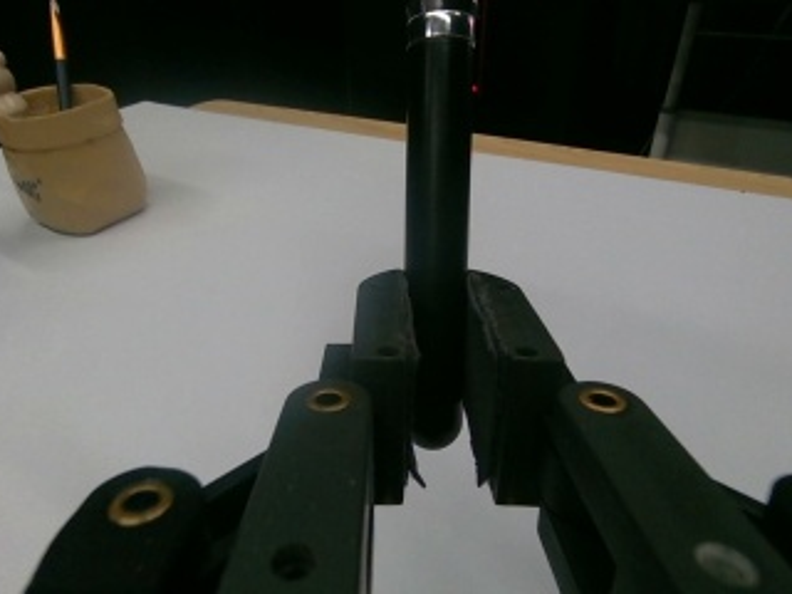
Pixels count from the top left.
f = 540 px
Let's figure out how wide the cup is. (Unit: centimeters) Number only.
7.4
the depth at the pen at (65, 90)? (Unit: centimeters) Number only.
34.6
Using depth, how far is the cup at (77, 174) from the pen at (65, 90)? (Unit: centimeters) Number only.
6.8
